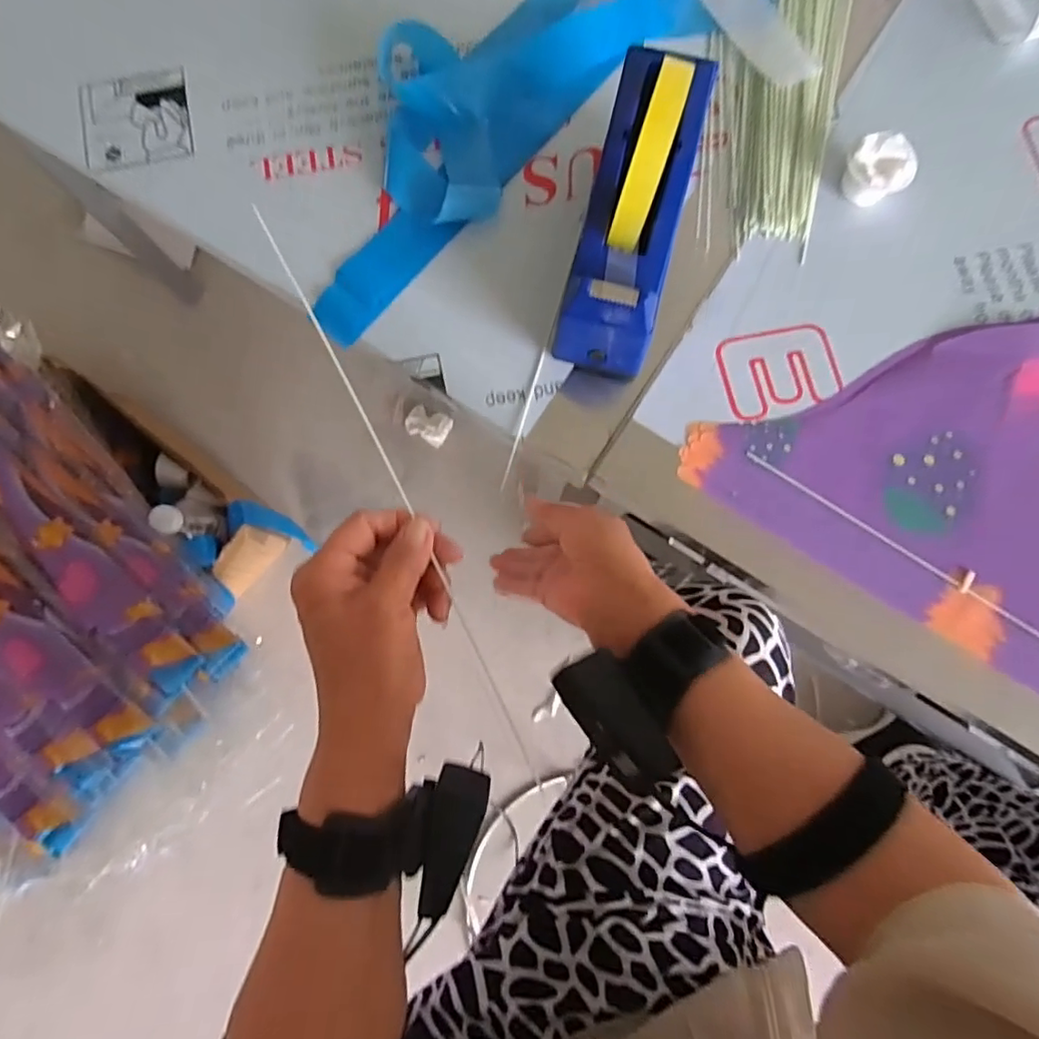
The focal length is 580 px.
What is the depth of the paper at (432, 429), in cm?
91.5
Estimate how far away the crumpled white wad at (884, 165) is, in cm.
47.7
